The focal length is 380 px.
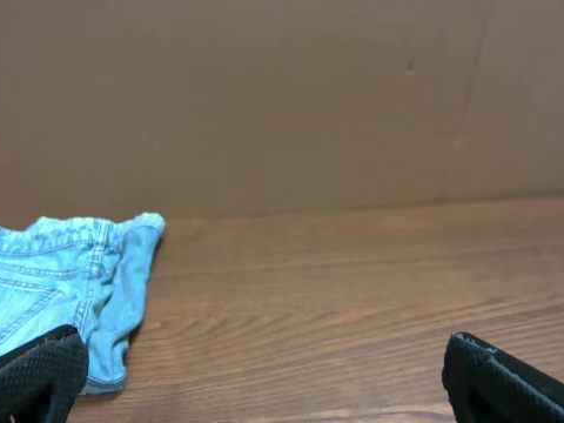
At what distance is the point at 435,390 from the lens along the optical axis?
0.318 meters

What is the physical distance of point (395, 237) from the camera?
557 millimetres

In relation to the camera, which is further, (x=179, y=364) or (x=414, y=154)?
(x=414, y=154)

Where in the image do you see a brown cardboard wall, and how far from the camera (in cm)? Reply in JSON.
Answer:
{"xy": [264, 107], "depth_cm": 54.8}

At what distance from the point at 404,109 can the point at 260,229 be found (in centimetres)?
28.2

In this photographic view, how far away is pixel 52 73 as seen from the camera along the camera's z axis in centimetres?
49.1

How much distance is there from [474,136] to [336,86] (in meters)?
0.244

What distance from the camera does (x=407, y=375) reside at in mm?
332

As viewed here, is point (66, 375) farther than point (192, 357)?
No

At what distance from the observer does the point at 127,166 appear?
567 millimetres

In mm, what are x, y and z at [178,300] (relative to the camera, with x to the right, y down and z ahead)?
(-118, 100, 427)

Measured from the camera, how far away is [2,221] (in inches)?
23.21

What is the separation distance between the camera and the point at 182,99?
528 millimetres

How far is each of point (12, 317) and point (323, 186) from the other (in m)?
0.448

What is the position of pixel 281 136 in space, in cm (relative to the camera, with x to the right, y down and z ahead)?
(-0.1, -11.2, 57.4)

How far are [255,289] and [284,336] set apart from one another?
83mm

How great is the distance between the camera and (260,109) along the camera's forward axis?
1.803ft

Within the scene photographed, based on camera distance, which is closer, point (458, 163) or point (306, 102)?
point (306, 102)
